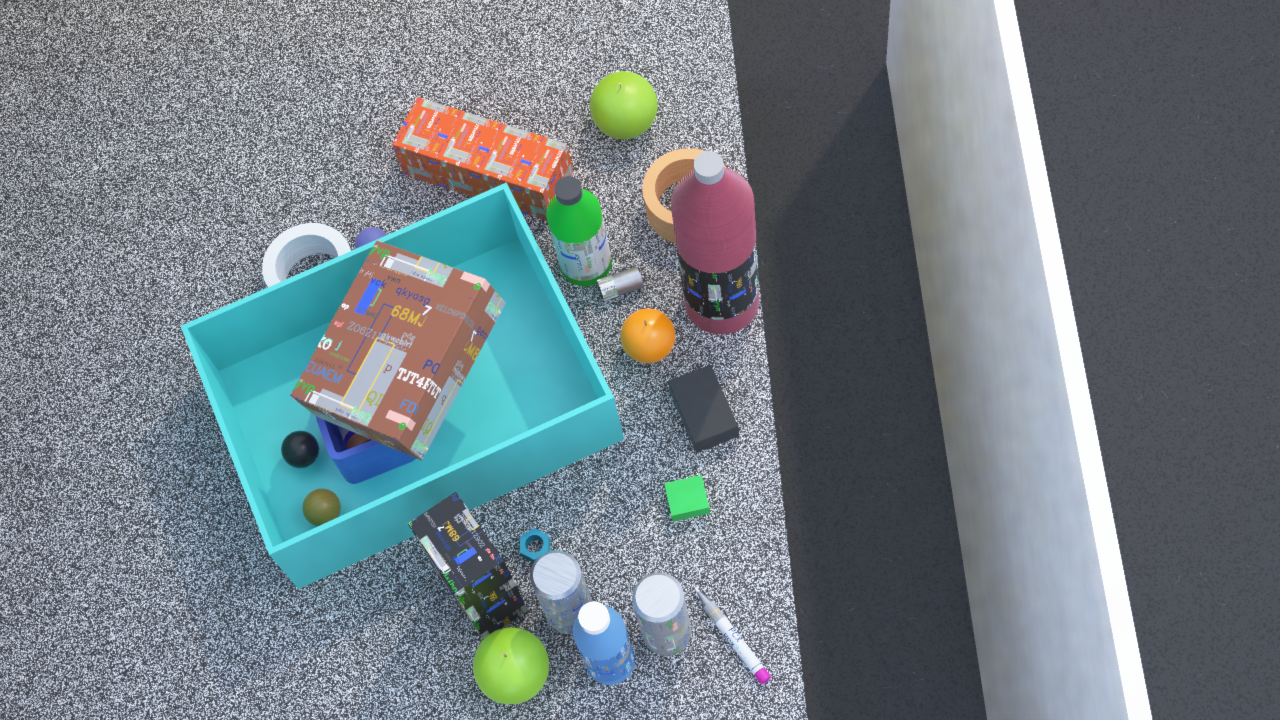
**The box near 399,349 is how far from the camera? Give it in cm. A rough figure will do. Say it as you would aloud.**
One hundred ninety-two centimetres

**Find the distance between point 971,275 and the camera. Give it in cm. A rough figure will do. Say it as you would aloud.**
Two hundred thirty centimetres

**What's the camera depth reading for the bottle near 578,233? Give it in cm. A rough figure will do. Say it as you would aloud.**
Two hundred one centimetres

